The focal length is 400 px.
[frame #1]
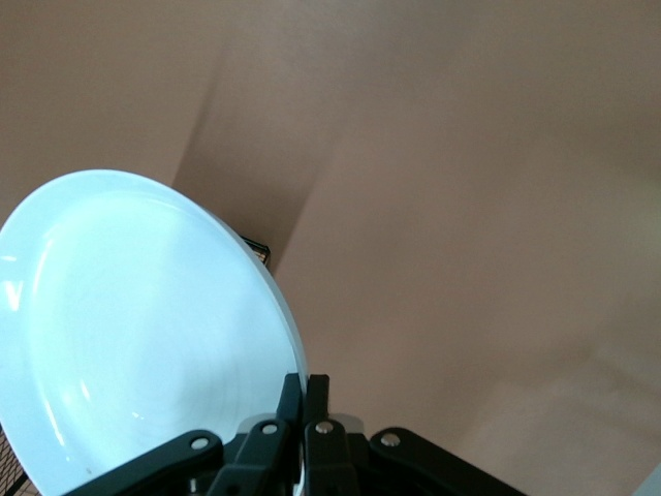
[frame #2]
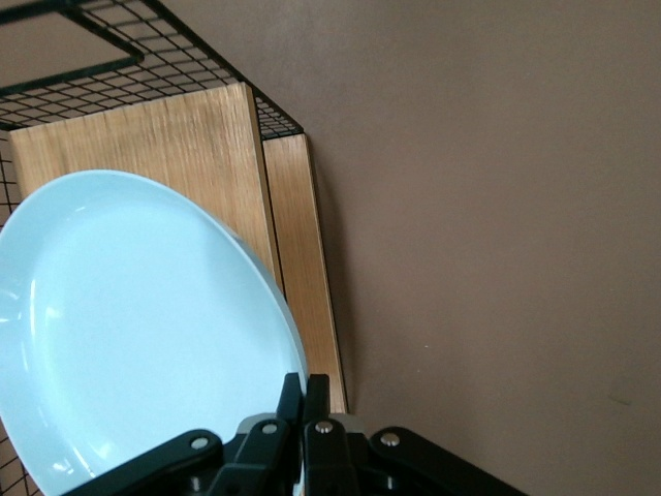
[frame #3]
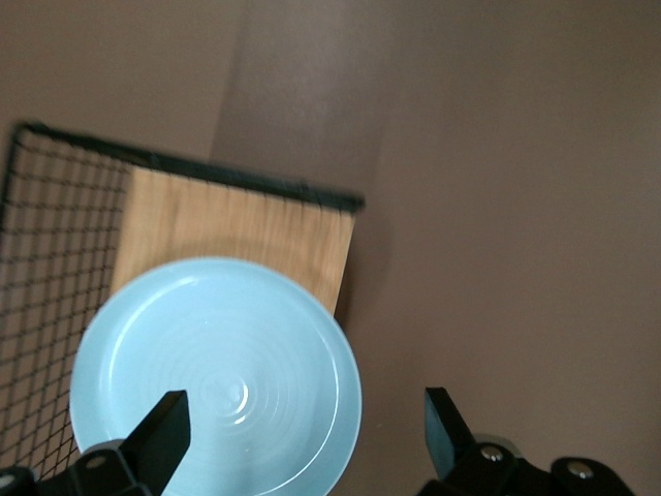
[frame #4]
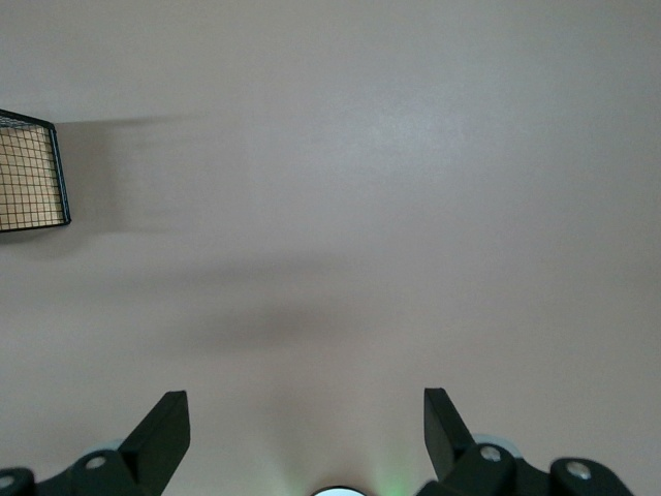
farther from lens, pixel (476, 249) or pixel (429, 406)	pixel (476, 249)
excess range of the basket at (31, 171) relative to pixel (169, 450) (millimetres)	468
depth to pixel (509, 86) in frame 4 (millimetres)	586
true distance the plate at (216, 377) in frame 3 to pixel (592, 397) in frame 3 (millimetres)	409
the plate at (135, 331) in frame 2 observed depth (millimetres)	177
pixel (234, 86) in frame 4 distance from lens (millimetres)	599
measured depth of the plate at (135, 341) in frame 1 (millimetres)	186
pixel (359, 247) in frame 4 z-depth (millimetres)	633
